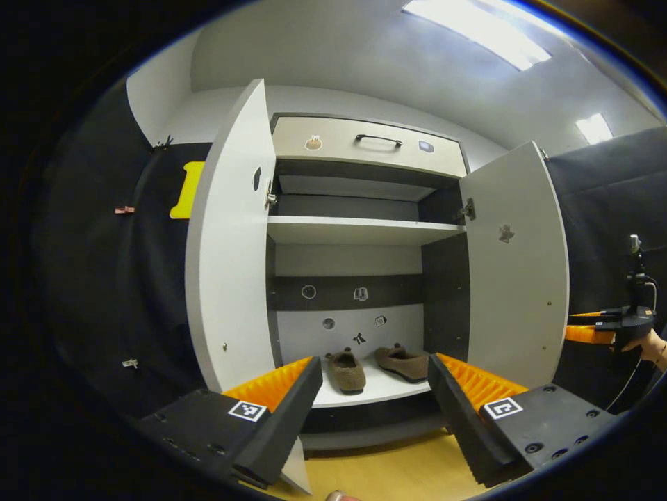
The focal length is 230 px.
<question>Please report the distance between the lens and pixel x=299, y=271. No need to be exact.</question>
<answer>71cm.</answer>
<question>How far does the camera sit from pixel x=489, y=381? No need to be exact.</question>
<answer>7cm.</answer>
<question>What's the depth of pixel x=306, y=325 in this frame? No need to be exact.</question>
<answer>68cm.</answer>
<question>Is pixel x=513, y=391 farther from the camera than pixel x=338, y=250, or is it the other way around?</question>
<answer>Pixel x=338, y=250.</answer>
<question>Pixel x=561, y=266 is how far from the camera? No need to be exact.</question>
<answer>22cm.</answer>
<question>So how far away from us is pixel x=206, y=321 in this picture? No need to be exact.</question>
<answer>15cm.</answer>
